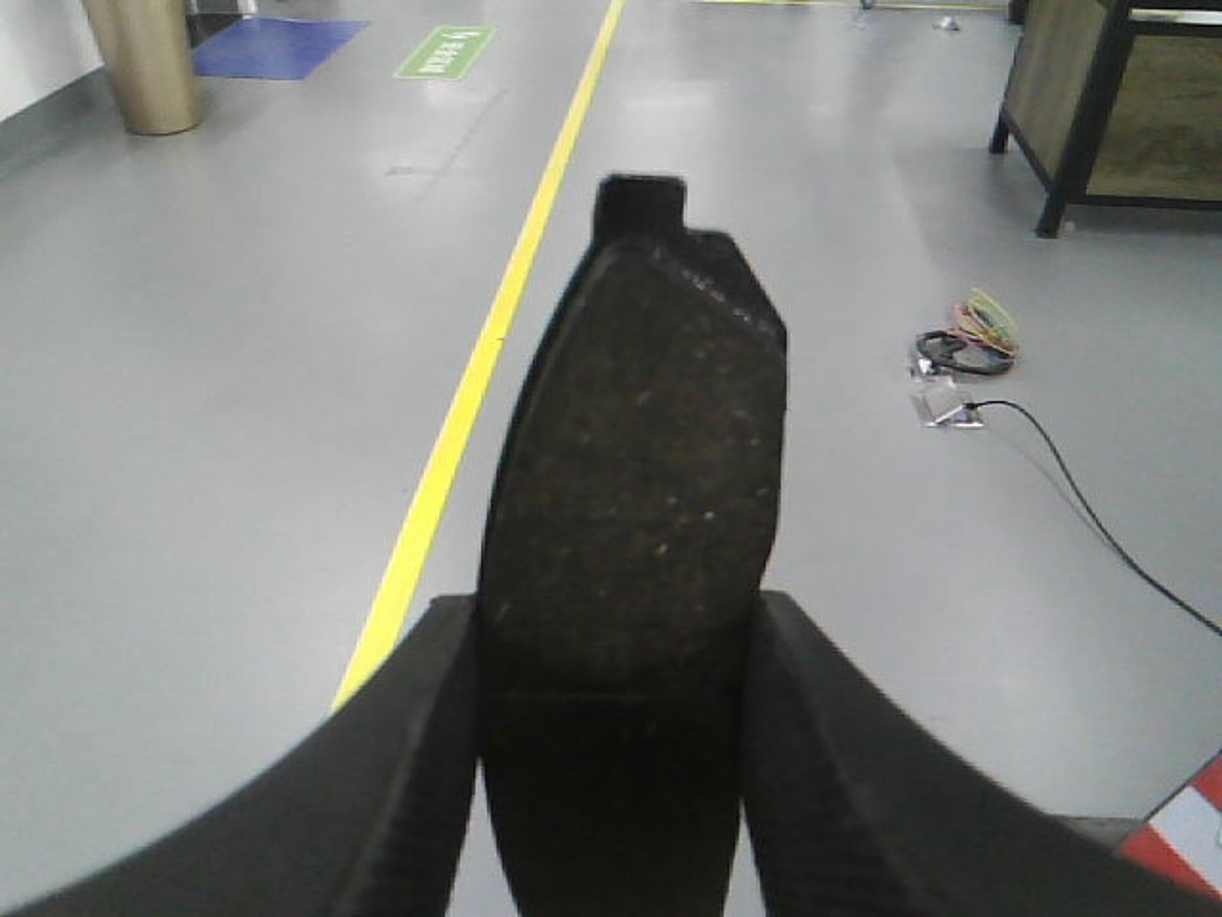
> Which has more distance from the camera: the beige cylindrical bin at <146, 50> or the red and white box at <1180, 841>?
The beige cylindrical bin
